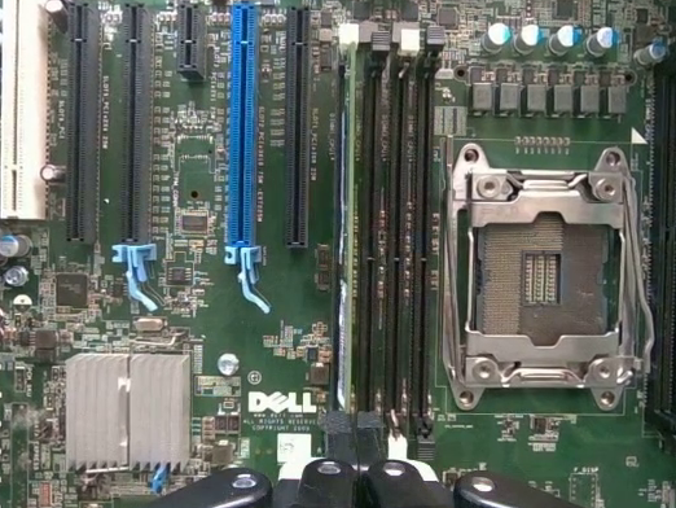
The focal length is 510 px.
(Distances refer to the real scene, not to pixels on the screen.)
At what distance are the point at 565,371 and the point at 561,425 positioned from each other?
2.4cm

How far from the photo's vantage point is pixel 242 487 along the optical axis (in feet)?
0.285

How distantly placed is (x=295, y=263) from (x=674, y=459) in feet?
0.566

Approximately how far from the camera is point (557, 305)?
0.203m

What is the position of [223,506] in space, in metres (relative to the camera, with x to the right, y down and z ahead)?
(-0.019, 0.041, 0.083)

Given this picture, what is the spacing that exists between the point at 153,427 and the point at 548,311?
0.522 ft

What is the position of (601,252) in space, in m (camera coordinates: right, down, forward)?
(0.104, -0.001, 0.203)

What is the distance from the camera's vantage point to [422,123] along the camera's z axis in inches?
7.81

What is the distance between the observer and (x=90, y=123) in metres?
0.190

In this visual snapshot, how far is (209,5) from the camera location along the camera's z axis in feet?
0.642

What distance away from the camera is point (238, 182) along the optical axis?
19.0 centimetres

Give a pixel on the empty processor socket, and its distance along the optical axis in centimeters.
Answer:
(545, 263), 20.2 centimeters

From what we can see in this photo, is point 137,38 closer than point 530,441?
Yes

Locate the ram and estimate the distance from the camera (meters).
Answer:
(350, 232), 0.168 meters

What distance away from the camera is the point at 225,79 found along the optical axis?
19.7 centimetres

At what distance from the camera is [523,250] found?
201mm

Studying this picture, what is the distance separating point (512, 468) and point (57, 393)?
0.603 feet
